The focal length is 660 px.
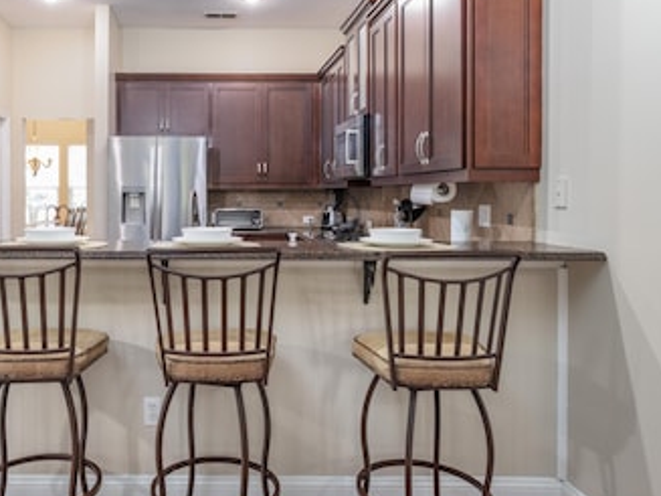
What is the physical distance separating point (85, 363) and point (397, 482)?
4.32 feet

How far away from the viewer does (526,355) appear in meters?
2.72

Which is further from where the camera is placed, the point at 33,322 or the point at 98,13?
the point at 98,13

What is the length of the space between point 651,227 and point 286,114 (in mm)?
4118

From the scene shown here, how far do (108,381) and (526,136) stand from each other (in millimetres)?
1885

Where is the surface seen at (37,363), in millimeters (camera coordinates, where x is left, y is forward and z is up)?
(927, 1961, -366)

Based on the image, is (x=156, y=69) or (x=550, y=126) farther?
(x=156, y=69)

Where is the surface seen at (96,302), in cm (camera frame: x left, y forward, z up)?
(91, 245, -21)

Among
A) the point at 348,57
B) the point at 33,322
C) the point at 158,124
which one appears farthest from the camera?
the point at 158,124

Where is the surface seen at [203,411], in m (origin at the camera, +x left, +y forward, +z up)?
(0.51, 2.54, -0.64)

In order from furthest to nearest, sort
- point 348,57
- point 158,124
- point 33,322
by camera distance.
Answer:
point 158,124 > point 348,57 > point 33,322

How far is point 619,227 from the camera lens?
7.76 feet

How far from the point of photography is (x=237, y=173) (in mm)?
5869

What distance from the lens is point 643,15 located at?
7.27ft

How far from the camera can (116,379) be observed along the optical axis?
2463 millimetres

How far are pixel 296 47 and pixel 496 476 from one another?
4.58 m

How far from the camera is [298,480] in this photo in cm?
258

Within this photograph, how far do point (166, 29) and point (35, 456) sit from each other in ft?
15.3

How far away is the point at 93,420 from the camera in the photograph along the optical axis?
2.45 meters

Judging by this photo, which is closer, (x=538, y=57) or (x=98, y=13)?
(x=538, y=57)

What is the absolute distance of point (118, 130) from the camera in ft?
18.4

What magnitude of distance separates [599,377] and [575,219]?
57 centimetres

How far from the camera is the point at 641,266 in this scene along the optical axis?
2264 millimetres
